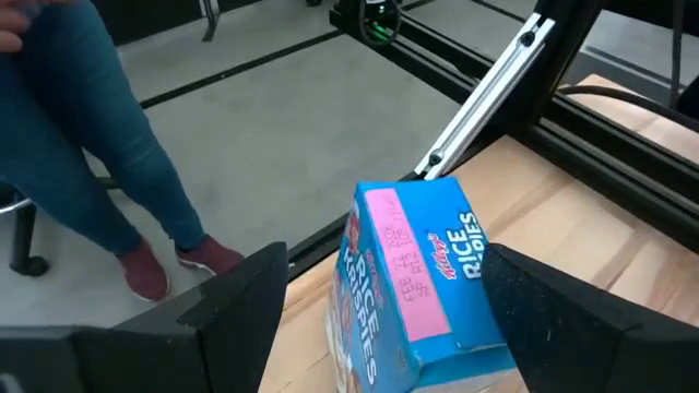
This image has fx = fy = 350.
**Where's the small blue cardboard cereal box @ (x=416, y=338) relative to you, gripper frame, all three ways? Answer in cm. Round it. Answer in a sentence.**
Getting the fingertips onto the small blue cardboard cereal box @ (x=416, y=338) requires moving 1 centimeter right, 1 centimeter down and 2 centimeters back.

